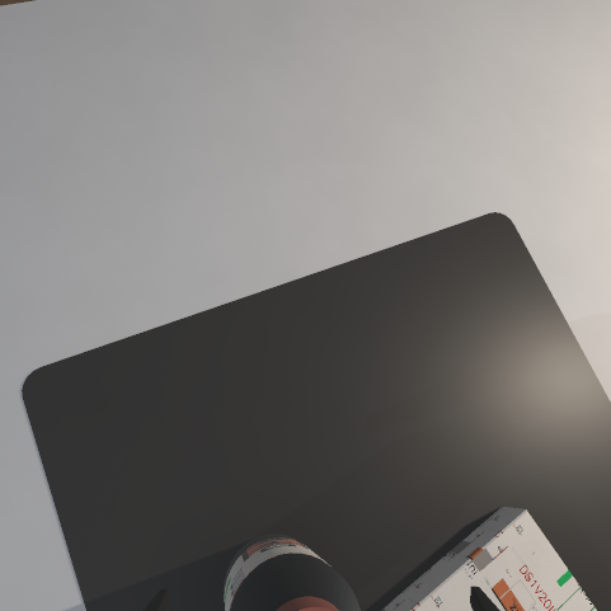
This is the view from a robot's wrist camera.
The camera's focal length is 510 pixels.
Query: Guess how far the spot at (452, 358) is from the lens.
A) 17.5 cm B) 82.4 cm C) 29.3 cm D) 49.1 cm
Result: C
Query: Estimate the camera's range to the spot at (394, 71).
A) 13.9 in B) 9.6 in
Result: A
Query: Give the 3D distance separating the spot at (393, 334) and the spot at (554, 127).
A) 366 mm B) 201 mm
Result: B
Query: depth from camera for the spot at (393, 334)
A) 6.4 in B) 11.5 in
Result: B
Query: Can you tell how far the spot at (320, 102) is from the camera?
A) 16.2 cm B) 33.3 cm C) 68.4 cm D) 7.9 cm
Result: B
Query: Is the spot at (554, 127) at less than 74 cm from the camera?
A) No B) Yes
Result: B
